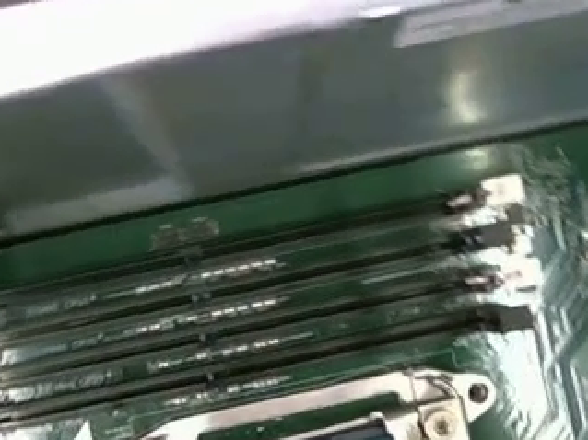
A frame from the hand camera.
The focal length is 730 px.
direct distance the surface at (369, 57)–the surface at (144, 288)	10.9cm
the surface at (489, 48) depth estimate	10.7cm
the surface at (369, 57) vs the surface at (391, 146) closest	the surface at (369, 57)
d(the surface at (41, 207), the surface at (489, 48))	11.5cm
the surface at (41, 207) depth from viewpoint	17.6cm
